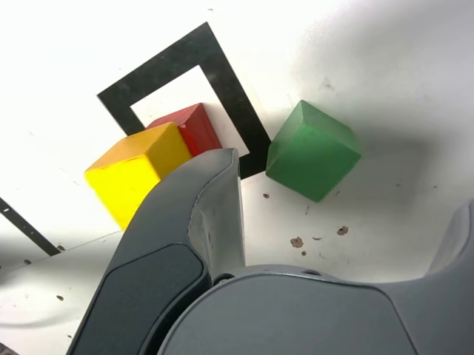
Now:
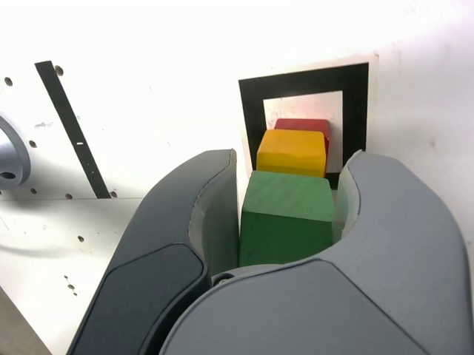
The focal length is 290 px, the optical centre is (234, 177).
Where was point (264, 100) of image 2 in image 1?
[132, 106]
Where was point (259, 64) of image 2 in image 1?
[106, 71]
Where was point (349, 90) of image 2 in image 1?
[206, 60]
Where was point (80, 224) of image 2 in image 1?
[51, 284]
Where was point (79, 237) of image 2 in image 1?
[58, 297]
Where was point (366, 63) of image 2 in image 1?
[205, 23]
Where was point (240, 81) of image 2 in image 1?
[99, 96]
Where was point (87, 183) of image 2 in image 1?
[34, 245]
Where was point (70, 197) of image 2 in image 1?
[29, 262]
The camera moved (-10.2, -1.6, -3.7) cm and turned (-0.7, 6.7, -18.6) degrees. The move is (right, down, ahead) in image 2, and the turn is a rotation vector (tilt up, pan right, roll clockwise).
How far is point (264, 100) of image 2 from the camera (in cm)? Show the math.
In image 1: (132, 106)
Lens distortion: small
Corrected for the turn = (132, 106) rotated by (0.7, -6.7, 18.6) degrees = (123, 63)
Disparity in x = 123 - 264 = -141 px
Pixels from centre = 123 - 234 = -111 px
Depth = (focal length * move right - pixels from centre * move ahead) / disparity = (290 * (-10.2) - (-111) * (-3.7)) / (-141) = (-2958 - 410.7) / (-141) = -3368.7 / (-141) = 23.9 cm
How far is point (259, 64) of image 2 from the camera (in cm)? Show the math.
In image 1: (106, 71)
Lens distortion: small
Corrected for the turn = (106, 71) rotated by (0.7, -6.7, 18.6) degrees = (108, 18)
Disparity in x = 108 - 259 = -151 px
Pixels from centre = 108 - 234 = -126 px
Depth = (focal length * move right - pixels from centre * move ahead) / disparity = (290 * (-10.2) - (-126) * (-3.7)) / (-151) = (-2958 - 466.2) / (-151) = -3424.2 / (-151) = 22.7 cm
